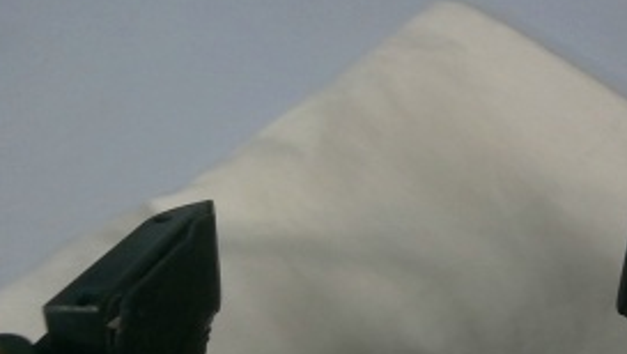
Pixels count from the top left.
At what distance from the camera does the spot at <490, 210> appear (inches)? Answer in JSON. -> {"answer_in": 7}
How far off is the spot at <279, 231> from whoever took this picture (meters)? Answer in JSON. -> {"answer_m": 0.18}
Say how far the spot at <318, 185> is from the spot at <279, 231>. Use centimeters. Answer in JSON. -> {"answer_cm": 2}
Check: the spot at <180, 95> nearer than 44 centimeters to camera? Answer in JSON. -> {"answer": true}
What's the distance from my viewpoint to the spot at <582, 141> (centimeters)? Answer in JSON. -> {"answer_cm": 18}
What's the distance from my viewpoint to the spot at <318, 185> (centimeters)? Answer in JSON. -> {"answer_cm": 19}
